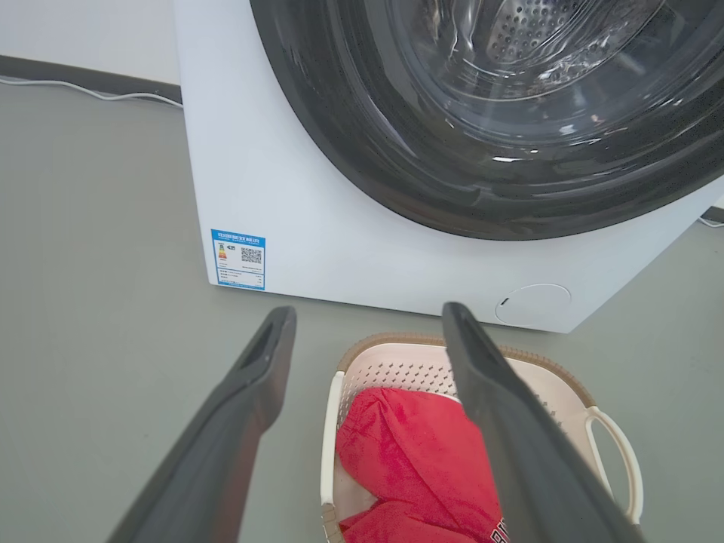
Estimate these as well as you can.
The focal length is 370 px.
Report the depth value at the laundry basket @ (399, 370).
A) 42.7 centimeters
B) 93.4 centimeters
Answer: A
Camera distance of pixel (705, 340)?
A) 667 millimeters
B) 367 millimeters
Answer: A
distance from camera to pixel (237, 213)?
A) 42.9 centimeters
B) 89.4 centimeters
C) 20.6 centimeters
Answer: A
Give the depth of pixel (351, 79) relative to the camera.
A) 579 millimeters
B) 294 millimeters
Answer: B
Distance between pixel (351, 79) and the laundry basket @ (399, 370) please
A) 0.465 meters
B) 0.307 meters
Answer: B
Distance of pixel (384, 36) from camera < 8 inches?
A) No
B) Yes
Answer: A
